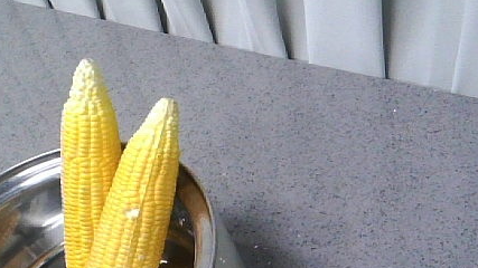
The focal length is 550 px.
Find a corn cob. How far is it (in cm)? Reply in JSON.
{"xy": [90, 126], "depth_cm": 39.0}
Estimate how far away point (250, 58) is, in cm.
72.1
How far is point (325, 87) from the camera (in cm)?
65.4
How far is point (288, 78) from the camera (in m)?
0.680
